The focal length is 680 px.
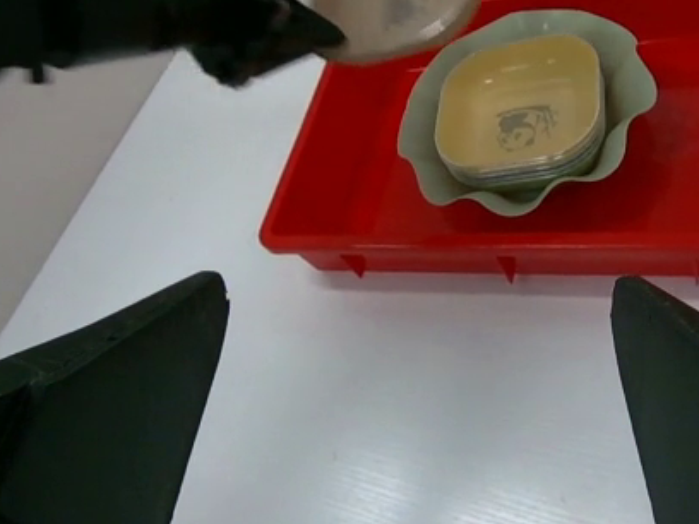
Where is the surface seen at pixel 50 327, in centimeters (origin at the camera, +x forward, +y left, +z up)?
(80.7, 33.0, -7.1)

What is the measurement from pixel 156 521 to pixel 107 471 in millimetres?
23

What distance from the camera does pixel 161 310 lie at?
4.88 inches

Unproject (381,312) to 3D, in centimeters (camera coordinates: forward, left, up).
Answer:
(60.0, -2.9, -4.4)

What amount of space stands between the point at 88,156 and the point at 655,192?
708mm

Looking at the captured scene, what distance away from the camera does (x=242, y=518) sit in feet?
1.860

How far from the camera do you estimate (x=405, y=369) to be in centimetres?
56.1

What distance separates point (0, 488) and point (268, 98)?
0.794 metres

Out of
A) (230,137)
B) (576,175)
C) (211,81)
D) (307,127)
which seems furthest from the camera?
(211,81)

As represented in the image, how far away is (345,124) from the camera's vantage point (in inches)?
27.12

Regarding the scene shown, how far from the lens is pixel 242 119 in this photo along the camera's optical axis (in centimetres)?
84.3

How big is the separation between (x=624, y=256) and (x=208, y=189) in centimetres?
50.6

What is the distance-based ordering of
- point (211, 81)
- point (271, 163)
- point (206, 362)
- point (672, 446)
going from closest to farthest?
point (672, 446), point (206, 362), point (271, 163), point (211, 81)

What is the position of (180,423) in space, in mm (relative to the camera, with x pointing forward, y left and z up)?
(133, 31, -30)

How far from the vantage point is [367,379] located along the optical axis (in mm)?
573

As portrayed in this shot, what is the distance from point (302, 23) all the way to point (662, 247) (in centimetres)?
27.9

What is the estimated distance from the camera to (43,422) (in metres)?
0.091

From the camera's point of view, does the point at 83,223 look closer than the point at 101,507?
No

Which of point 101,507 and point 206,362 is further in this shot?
point 206,362

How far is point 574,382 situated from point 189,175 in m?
0.535

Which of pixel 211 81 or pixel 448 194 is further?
pixel 211 81

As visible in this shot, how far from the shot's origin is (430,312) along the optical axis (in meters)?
0.575

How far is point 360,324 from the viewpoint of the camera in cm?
60.4
